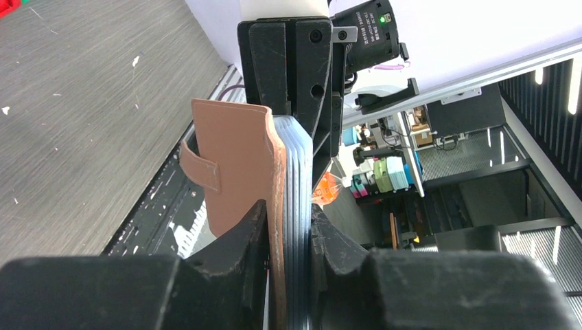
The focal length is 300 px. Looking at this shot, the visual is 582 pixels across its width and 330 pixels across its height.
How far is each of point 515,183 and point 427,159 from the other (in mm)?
1282

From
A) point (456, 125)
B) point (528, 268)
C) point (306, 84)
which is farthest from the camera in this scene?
point (456, 125)

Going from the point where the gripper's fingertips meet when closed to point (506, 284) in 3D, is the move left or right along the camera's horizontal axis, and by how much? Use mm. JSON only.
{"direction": "right", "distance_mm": 26}

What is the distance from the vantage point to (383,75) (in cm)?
43.1

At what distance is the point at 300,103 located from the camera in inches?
7.09

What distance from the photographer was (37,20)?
39.5 centimetres

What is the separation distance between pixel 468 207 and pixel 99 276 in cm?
544.7

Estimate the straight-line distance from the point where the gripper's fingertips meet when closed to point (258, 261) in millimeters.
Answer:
60

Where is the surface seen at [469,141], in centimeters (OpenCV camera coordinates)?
(286.4, -39.9, 470.9)

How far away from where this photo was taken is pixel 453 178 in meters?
4.627

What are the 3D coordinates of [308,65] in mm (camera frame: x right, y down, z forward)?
(11, -61, 178)

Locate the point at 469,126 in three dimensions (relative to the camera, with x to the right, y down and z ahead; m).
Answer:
(0.571, -0.130, 0.942)

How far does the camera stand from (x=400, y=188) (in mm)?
4743

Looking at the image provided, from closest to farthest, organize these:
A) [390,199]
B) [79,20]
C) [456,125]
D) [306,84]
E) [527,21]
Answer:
[306,84] → [79,20] → [527,21] → [456,125] → [390,199]

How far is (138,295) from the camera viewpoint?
3.1cm

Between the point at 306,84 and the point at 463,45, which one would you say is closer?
the point at 306,84

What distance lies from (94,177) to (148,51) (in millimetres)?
282

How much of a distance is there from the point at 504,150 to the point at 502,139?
19.3 cm

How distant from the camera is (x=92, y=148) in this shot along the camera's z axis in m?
0.418

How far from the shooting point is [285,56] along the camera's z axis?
18.0 centimetres

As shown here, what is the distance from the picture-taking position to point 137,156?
48.4 centimetres

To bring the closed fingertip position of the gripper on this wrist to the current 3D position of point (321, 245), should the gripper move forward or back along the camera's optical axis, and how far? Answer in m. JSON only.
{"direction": "back", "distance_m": 0.064}

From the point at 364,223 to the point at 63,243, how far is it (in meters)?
5.021

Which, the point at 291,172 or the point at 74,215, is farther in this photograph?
the point at 74,215

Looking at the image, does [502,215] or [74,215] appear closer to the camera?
[74,215]

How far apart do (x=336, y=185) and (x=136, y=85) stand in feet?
1.924

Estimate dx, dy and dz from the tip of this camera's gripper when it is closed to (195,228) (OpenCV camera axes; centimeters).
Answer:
(-17.6, 9.7, 40.5)
